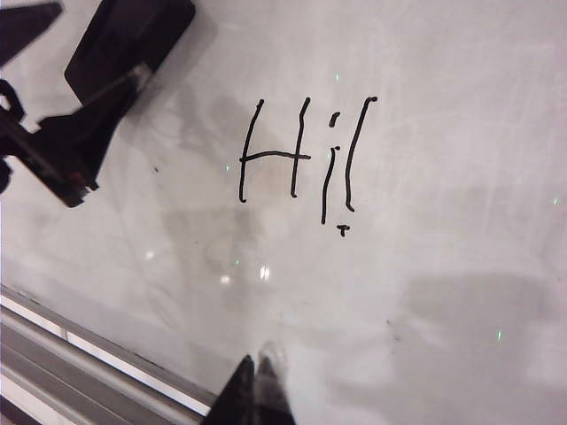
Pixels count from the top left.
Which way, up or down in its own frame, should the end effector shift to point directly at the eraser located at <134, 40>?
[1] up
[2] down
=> 1
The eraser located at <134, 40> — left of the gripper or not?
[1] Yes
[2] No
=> 1
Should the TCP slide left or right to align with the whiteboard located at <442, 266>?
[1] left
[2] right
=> 2
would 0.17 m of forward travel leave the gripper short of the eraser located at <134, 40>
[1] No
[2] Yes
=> 2
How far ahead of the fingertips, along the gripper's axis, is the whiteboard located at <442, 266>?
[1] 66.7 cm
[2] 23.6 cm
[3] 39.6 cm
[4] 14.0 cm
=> 4
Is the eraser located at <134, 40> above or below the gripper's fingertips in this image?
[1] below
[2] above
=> 2
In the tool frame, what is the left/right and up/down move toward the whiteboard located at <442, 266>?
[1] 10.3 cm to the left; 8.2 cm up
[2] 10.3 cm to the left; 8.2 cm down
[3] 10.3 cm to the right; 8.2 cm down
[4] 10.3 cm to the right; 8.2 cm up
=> 3
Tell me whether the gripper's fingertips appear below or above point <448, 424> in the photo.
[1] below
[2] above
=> 2
